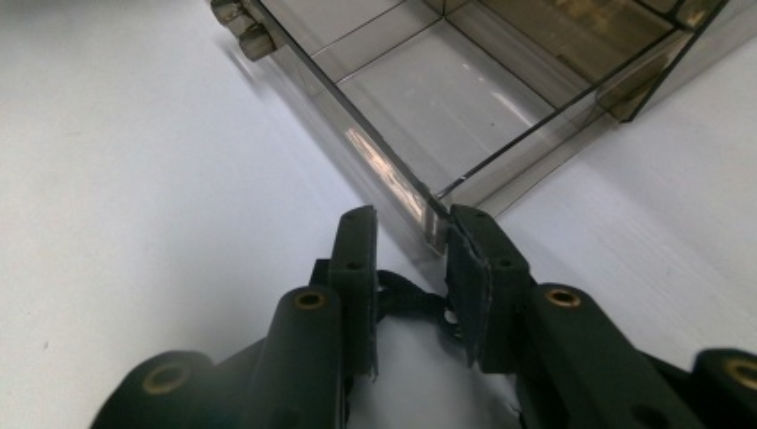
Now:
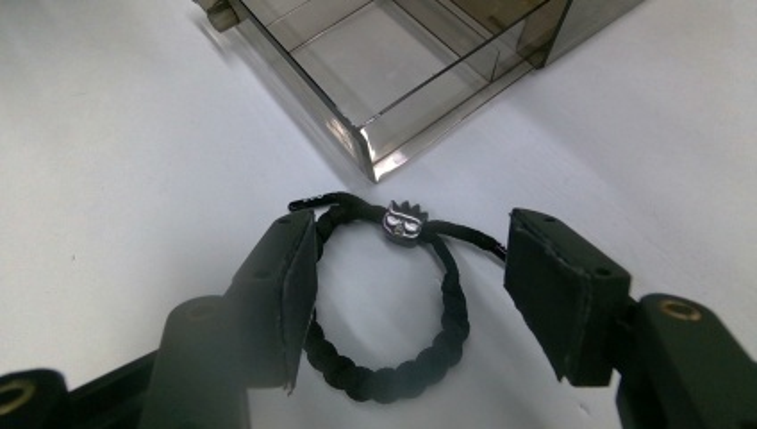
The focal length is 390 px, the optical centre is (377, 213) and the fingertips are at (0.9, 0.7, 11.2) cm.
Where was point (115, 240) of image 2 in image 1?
[100, 323]
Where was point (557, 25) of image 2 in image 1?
[662, 75]
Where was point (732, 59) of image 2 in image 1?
out of view
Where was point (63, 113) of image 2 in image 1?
[52, 156]
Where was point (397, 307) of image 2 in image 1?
out of view
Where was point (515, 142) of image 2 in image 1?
[598, 215]
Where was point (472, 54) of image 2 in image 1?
[570, 106]
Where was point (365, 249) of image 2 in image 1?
[419, 351]
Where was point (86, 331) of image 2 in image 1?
out of view
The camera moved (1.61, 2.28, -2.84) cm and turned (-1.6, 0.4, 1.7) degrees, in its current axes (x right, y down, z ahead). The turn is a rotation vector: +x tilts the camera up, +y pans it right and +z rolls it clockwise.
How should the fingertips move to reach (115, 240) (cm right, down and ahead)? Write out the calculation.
Same point in image 1: (100, 323)
Lens distortion: small
Without the rotation = (100, 323) rotated by (1.6, -0.4, -1.7) degrees = (101, 320)
Parallax in y = 320 - 240 = 80 px
Pixels from centre = 320 - 213 = 107 px
Depth = (focal length × move down - pixels from centre × move ahead) / parallax = (390 × 2.28 - 107 × (-2.84)) / 80 = (889.2 - (-303.88)) / 80 = 1193.08 / 80 = 14.9 cm
Right of the camera ≈ -10.2 cm
Down from the camera ≈ 1.0 cm
Offset = (right, down, depth) - fingertips = (-10.2, 1.0, 14.9) - (0.9, 0.7, 11.2) = (-11.1, 0.3, 3.7) cm
Is that point where the fingertips would close? no
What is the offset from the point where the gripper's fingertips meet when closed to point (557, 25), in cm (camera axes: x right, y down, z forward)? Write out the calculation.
Same point in image 1: (662, 75)
Lens distortion: small
Without the rotation = (662, 75) rotated by (1.6, -0.4, -1.7) degrees = (656, 55)
Parallax in x = 656 - 557 = 99 px
Pixels from centre = 656 - 377 = 279 px
Depth = (focal length × move right - pixels from centre × move ahead) / parallax = (390 × 1.61 - 279 × (-2.84)) / 99 = (627.9 - (-792.36)) / 99 = 1420.26 / 99 = 14.3 cm
Right of the camera = (x - centre x) × depth / focal length = (557 - 377) × 14.3 / 390 = 6.6 cm
Down from the camera = (y - centre y) × depth / focal length = (25 - 213) × 14.3 / 390 = -6.9 cm
Offset = (right, down, depth) - fingertips = (6.6, -6.9, 14.3) - (0.9, 0.7, 11.2) = (5.7, -7.6, 3.1) cm
Is that point where the fingertips would close? no
